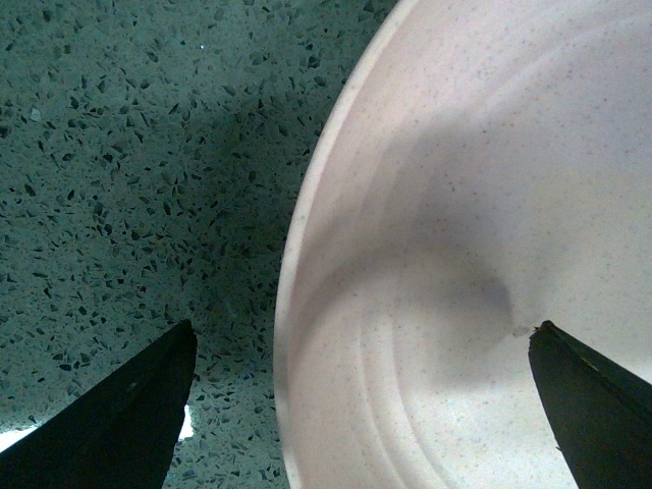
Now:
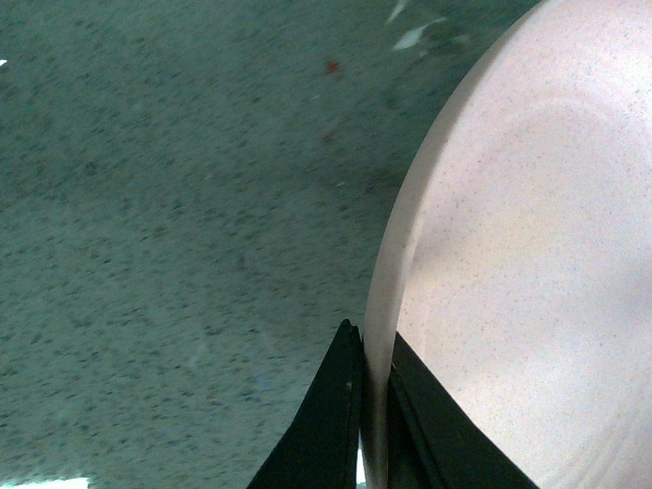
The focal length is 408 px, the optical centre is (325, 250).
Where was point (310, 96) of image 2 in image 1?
out of view
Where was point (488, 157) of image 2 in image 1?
moved
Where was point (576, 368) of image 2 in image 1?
out of view
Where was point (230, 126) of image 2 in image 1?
out of view
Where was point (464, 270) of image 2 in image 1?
moved
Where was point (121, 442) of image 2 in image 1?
out of view
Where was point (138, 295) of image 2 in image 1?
out of view
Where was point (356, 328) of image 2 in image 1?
on the gripper
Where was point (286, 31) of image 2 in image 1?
out of view
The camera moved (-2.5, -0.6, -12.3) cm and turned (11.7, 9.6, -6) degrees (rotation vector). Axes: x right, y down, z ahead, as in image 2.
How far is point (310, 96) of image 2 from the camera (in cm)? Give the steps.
Same point in image 1: out of view, so can't triangulate
Depth ≈ 22.8 cm
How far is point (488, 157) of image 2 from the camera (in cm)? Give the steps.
Same point in image 1: it moved, so can't triangulate
Depth ≈ 12.2 cm
